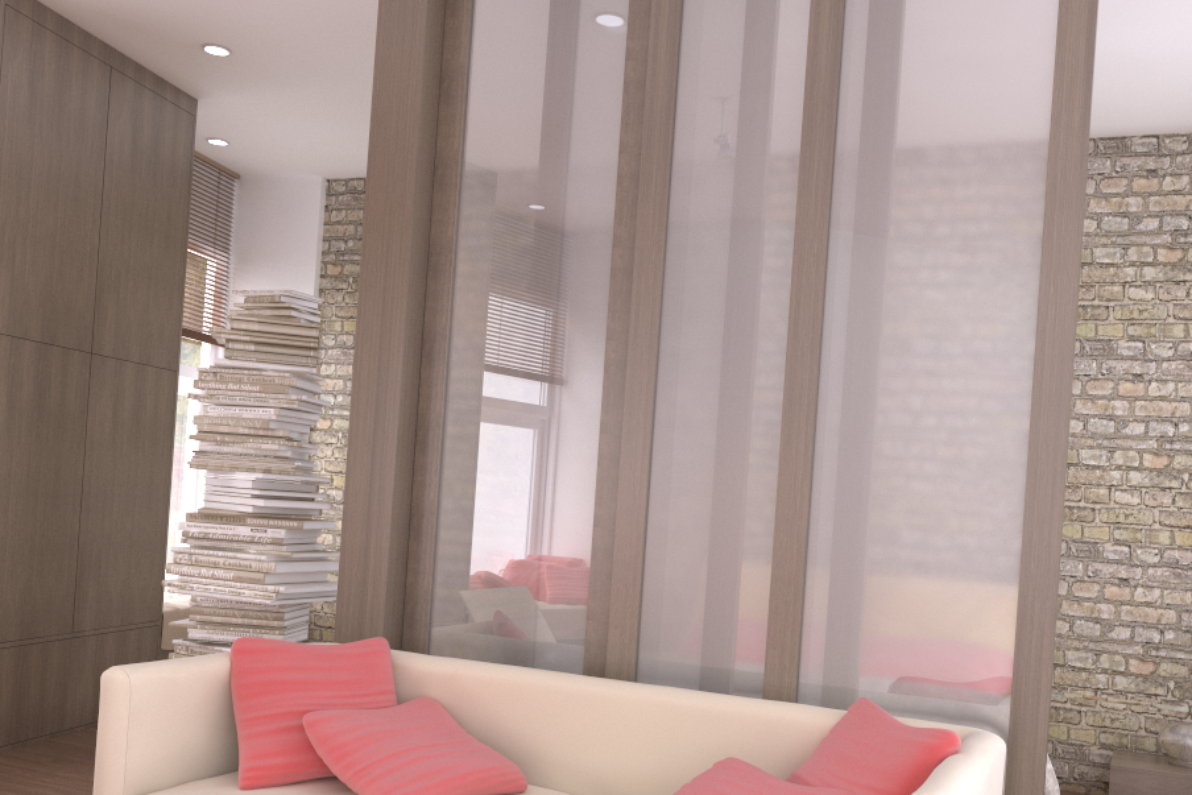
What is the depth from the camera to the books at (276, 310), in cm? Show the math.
Edge pixels: (234, 308), (319, 312)
Real size across the view: about 36.8 cm
Size in the image = sqrt((319 - 234)^2 + (312 - 308)^2) = 85 px
Focal length: about 1170 px
Depth = focal length * real size / size in the image = 1170 * 36.8 / 85 = 506.5 cm
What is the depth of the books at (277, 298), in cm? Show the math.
Edge pixels: (234, 295), (320, 299)
Real size across the view: about 37.0 cm
Size in the image = sqrt((320 - 234)^2 + (299 - 295)^2) = 86 px
Depth = focal length * real size / size in the image = 1170 * 37.0 / 86 = 503.4 cm
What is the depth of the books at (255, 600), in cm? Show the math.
Edge pixels: (191, 596), (321, 599)
Real size across the view: about 55.7 cm
Size in the image = sqrt((321 - 191)^2 + (599 - 596)^2) = 130 px
Depth = focal length * real size / size in the image = 1170 * 55.7 / 130 = 501.3 cm
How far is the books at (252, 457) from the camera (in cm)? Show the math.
Edge pixels: (195, 454), (307, 461)
Real size across the view: about 48.0 cm
Size in the image = sqrt((307 - 195)^2 + (461 - 454)^2) = 112 px
Depth = focal length * real size / size in the image = 1170 * 48.0 / 112 = 501.4 cm
